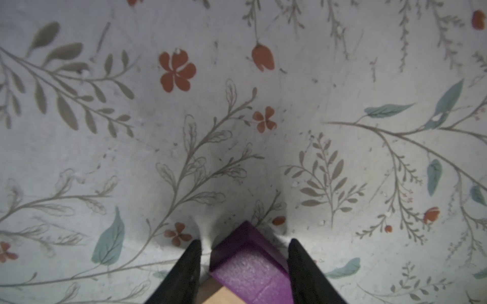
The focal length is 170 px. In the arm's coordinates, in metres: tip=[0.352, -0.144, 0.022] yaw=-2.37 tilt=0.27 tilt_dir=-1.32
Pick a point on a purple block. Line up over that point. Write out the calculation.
Purple block: pixel (250, 265)
Going straight down, the gripper lands at: (243, 247)
Offset right in the image ≈ 0.003 m
Offset up in the image ≈ -0.001 m
Image right, in the arm's axes = (cos(yaw), sin(yaw)) = (cos(-2.37), sin(-2.37)) = (-0.717, -0.697)
Image up, in the arm's axes = (-sin(yaw), cos(yaw)) = (0.697, -0.717)
Move = offset right × image right + offset up × image up = 0.003 × (-0.717, -0.697) + (-0.001) × (0.697, -0.717) = (-0.003, -0.001) m
New position = tip + move = (0.352, -0.144) + (-0.003, -0.001) = (0.349, -0.145) m
Distance to move = √((-0.003)² + (-0.001)²) = 0.003 m
Lined up before moving (within 0.02 m)? 0.003 < 0.02, so yes
